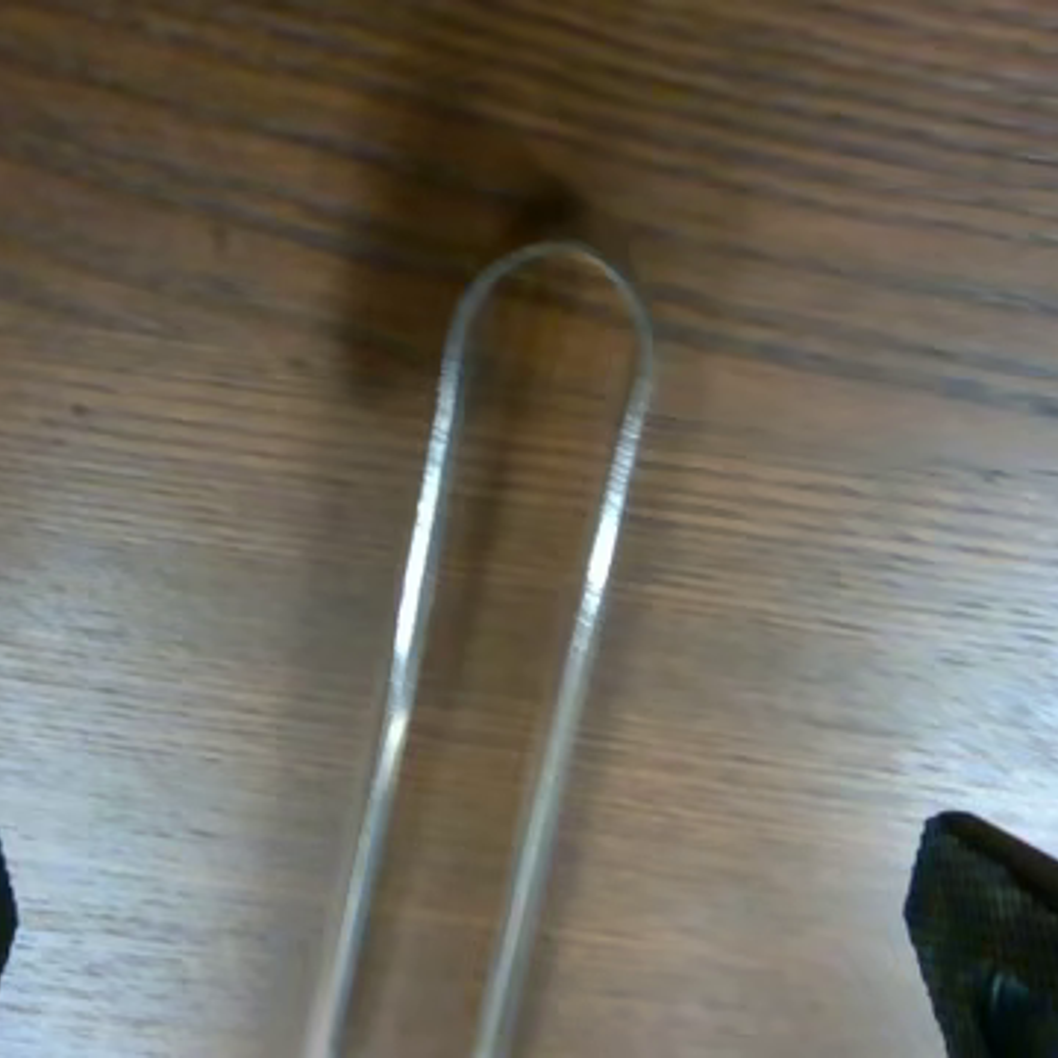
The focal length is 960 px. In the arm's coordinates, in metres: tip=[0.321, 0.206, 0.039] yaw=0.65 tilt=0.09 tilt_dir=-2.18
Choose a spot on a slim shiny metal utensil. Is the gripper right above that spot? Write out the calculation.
Slim shiny metal utensil: at (459, 339)
Spot straight below the gripper: (491, 611)
Error right in the picture: about -0.005 m
Error up in the picture: about 0.039 m
Picture right, in the arm's axes = (cos(yaw), sin(yaw)) = (cos(0.65), sin(0.65)) = (0.796, 0.605)
Picture up, in the arm's axes = (-sin(yaw), cos(yaw)) = (-0.605, 0.796)
Move = error right * picture right + error up * picture up = -0.005 * (0.796, 0.605) + 0.039 * (-0.605, 0.796) = (-0.028, 0.028) m
Goal = tip + move = (0.321, 0.206) + (-0.028, 0.028) = (0.293, 0.234) m
Distance to move = sqrt((-0.028)^2 + 0.028^2) = 0.040 m
Lined up (within 0.02 m)? 0.040 >= 0.02, so no
